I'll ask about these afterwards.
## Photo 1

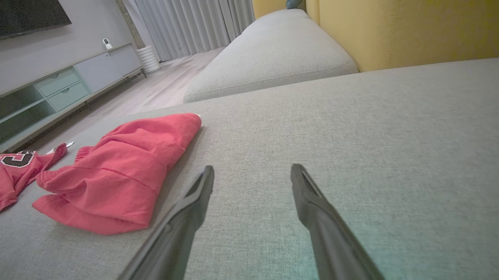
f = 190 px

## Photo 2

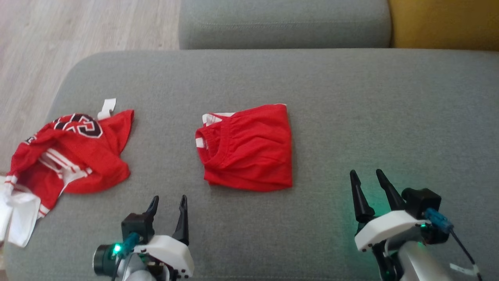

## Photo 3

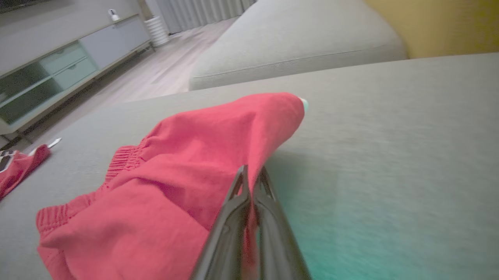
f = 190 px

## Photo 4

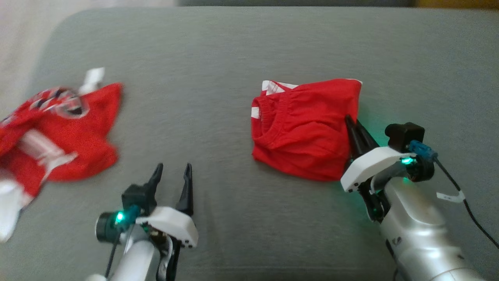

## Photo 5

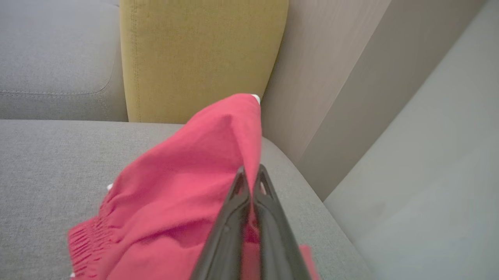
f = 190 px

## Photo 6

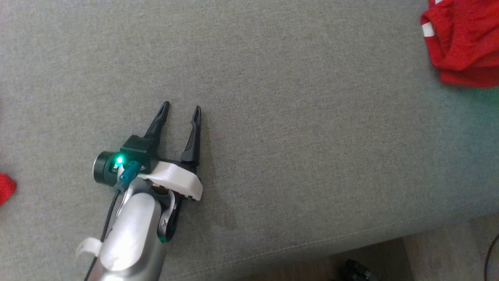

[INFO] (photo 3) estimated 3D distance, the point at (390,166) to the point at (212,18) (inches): 155.9
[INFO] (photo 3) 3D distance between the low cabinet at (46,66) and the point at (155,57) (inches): 45.3
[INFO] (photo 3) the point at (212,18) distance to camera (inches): 127.3
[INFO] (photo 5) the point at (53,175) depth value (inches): 7.4
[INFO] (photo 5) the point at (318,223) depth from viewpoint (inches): 10.2
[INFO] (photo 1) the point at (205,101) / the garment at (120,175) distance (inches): 10.7
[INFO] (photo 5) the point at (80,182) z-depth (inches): 7.6
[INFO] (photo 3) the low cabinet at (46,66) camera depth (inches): 61.3
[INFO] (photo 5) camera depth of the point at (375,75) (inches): 12.5
